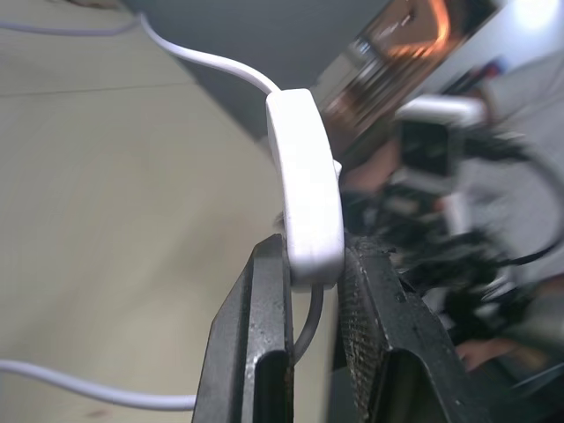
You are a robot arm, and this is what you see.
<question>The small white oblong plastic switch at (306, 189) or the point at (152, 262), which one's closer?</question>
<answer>the small white oblong plastic switch at (306, 189)</answer>
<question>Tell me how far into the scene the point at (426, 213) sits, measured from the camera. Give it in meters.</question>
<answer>Estimated at 0.238 m.</answer>
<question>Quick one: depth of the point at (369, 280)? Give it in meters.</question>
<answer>The point at (369, 280) sits about 0.073 m away.</answer>
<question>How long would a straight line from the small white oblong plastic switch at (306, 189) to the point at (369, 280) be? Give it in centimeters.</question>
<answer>2.8 cm or so.</answer>
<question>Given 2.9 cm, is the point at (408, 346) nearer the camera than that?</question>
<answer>no</answer>
